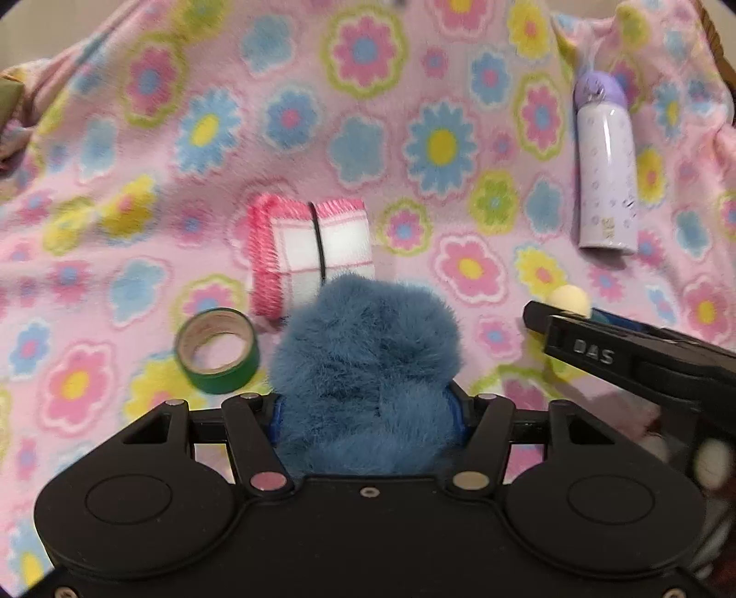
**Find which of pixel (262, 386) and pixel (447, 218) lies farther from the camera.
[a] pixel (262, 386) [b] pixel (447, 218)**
b

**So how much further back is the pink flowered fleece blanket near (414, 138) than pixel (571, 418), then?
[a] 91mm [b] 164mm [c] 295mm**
b

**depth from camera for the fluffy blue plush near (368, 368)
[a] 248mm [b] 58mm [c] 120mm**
c

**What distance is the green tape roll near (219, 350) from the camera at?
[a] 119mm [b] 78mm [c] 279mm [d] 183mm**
d

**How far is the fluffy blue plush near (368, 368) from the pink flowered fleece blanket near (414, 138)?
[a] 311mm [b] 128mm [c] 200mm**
c

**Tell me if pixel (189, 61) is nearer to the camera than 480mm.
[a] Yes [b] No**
a

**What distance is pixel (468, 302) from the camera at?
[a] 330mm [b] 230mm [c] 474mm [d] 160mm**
b

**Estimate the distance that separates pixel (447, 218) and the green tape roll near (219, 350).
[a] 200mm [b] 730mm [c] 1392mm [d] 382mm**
a

